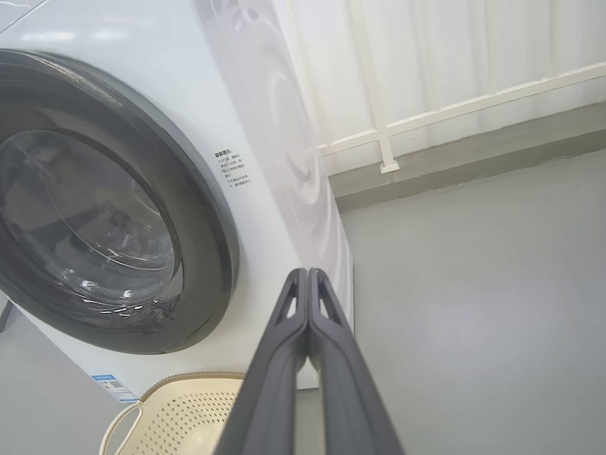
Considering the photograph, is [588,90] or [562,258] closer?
[562,258]

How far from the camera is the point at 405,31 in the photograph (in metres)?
1.179

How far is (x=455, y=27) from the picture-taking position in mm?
1146

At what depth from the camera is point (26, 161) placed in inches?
16.28

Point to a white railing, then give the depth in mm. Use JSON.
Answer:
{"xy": [463, 104], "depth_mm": 1191}

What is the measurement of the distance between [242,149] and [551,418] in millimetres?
585

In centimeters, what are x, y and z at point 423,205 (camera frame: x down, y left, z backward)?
(-7.7, -42.9, -112.6)

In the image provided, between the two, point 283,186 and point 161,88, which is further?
point 283,186

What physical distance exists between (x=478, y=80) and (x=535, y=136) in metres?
0.295

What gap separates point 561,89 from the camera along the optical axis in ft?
3.983

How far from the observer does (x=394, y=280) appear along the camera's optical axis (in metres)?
0.830

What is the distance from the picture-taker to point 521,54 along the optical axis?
1142 mm

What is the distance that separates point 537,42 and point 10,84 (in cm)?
147.4

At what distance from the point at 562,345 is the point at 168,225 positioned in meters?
0.684

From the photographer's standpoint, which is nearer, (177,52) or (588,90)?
(177,52)

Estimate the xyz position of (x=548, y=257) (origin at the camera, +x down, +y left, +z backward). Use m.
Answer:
(0.070, -0.574, -0.717)

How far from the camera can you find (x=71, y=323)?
528 millimetres

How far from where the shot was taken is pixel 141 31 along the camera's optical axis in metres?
0.318
